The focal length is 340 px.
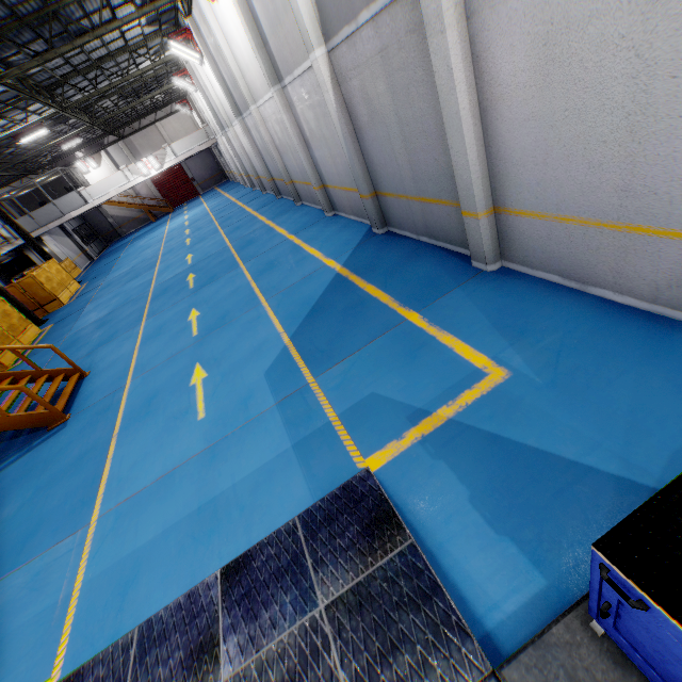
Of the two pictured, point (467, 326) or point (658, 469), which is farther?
point (467, 326)

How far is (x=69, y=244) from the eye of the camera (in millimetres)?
31469

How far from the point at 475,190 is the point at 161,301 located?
11753mm

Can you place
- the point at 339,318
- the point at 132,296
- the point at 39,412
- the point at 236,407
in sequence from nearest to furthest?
1. the point at 236,407
2. the point at 339,318
3. the point at 39,412
4. the point at 132,296

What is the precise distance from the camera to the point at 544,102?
3.80m

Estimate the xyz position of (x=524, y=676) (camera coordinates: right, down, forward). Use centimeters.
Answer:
(117, 214, 218)

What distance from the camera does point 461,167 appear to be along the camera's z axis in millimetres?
5145

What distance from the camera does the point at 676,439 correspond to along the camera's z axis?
2996mm

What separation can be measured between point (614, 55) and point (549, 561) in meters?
4.38

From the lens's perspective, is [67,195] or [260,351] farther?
[67,195]

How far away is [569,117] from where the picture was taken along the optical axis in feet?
12.0

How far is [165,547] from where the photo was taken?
430 cm

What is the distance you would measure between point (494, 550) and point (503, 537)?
134 millimetres

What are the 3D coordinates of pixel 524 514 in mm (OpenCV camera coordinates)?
(1631, 1536, 3025)

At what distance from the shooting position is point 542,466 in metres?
3.26

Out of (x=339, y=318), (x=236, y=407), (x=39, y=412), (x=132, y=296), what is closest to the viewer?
(x=236, y=407)

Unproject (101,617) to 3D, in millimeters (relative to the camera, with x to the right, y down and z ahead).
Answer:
(-2745, 3172, 3912)

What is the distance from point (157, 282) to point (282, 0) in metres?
11.7

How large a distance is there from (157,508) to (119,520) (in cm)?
66

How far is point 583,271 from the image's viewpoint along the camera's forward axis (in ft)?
15.0

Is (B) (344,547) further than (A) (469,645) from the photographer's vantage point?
Yes

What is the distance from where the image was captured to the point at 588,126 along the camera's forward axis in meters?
3.54

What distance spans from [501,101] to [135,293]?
16.0 meters
